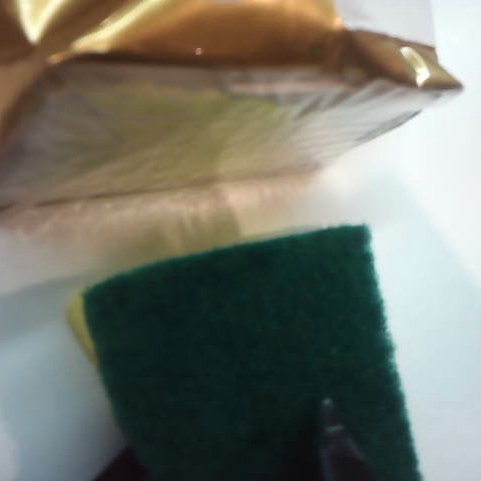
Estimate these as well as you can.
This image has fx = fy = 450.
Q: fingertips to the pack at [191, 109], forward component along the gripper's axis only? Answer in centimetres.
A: 1.3cm
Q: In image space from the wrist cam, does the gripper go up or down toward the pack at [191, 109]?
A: Up
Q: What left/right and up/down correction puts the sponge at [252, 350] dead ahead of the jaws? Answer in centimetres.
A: 0.2cm to the right and 1.8cm up
